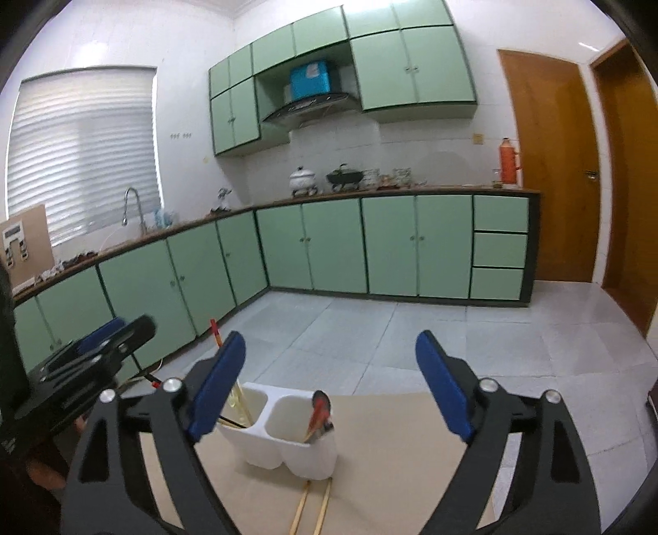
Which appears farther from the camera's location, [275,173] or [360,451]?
[275,173]

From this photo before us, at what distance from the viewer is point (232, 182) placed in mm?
2433

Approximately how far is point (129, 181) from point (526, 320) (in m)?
3.02

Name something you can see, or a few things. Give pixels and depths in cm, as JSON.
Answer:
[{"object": "beige worktop", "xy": [391, 452], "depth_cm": 28.9}]

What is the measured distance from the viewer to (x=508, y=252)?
1299 millimetres

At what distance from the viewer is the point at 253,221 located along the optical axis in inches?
81.16

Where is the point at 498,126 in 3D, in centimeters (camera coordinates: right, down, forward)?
(132.7, -113.4, 143.8)

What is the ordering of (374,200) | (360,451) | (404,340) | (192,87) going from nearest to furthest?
(360,451), (404,340), (374,200), (192,87)

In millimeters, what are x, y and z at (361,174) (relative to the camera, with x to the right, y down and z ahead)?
(230, -733, 1838)

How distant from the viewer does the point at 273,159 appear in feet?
7.90

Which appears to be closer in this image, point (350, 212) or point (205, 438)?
point (205, 438)

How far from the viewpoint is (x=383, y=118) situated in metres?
1.68

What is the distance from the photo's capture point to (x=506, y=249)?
51.20 inches

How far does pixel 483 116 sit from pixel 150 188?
276.6 centimetres

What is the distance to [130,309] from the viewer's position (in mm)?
1099

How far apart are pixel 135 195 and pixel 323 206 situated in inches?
56.13

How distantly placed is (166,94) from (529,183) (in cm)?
324.0

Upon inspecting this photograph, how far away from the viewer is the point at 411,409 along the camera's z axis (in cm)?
36.2
